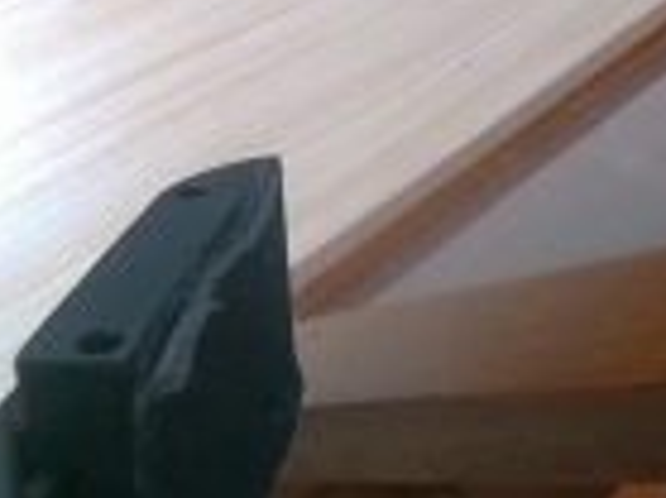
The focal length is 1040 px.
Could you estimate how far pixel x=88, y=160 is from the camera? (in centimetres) 30.9 centimetres
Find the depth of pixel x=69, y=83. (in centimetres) 33.7 centimetres
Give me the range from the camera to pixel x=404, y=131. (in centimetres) 32.2 centimetres
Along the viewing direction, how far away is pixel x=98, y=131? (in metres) 0.319 metres
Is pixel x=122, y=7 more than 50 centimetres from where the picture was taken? No
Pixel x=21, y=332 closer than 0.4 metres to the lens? Yes
